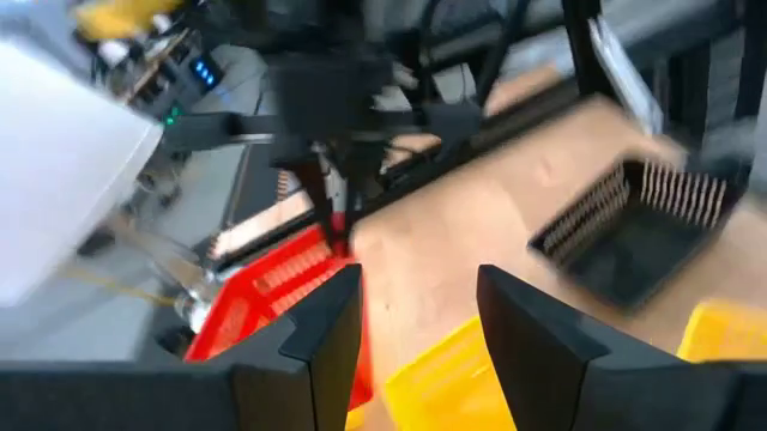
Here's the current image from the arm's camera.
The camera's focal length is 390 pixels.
find the forward offset of the yellow basket at <444, 390> from the fingertips along the approach axis
(in centimeters) Roughly is fine. Leave out the unit.

20

sideways and vertical correction to aim the gripper at the yellow basket at <444, 390>, in centimeters? Roughly is fine. Leave out the unit. Positive means left and up.

[-5, -23]

How far is the red basket at <296, 267> in front of your fingers, counting only the gripper's forward direction, in centimeters? Roughly is fine. Leave out the unit.

20

how far ahead along the gripper direction is the black basket at <640, 223>
(in centimeters) Roughly is fine. Leave out the unit.

28

By how much, and which way, is the red basket at <296, 267> off to the side of the gripper, in centimeters? Roughly is fine. Leave out the unit. Positive means left.

9

Estimate the left/right move needed to align the gripper with the black basket at <640, 223>. (in centimeters) Roughly is fine. Leave out the unit. Use signs: + is left.

-25

